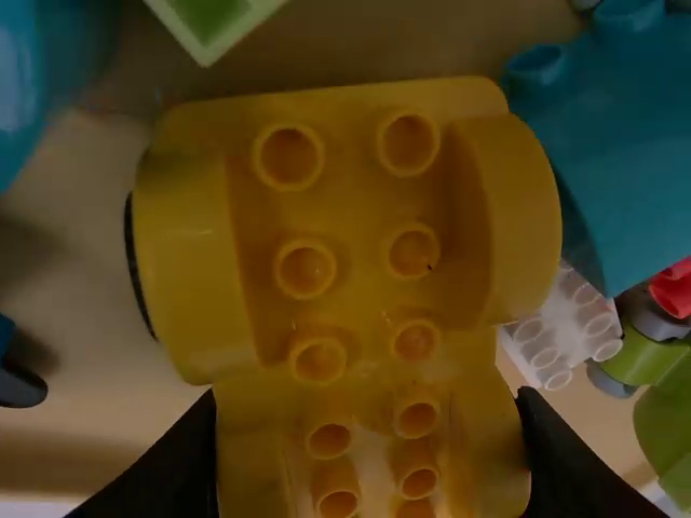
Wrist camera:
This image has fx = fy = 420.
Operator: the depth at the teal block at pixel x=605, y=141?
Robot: 64 millimeters.
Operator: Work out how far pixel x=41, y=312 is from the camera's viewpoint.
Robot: 79 millimeters.
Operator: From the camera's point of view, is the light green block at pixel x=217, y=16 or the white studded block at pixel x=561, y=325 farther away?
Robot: The white studded block.
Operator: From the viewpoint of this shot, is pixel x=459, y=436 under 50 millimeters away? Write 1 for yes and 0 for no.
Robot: 0
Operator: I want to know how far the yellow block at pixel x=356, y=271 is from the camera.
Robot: 64 millimeters.
